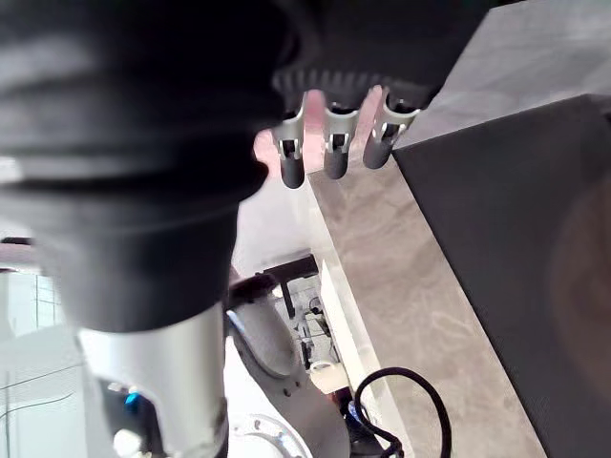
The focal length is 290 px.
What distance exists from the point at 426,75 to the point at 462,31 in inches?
0.43

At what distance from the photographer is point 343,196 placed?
0.617m

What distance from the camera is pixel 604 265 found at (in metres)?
0.543

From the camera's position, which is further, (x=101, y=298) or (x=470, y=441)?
(x=470, y=441)

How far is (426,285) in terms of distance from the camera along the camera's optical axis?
55.7 cm

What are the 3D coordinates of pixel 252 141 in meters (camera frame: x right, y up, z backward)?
(-0.010, 0.022, -0.063)

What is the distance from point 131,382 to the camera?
8.5cm

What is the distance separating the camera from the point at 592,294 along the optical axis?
531 millimetres

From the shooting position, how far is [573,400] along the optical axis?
48.7 centimetres

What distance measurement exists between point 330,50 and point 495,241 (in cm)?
64.1

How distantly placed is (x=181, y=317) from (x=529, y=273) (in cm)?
66.9

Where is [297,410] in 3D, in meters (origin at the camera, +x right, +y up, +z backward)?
(0.001, -0.151, -0.256)

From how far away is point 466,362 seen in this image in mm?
519

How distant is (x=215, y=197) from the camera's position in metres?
0.062

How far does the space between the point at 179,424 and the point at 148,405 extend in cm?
1.3

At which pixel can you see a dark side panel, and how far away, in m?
(515,267), 0.554 m

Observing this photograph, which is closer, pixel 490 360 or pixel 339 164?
pixel 339 164
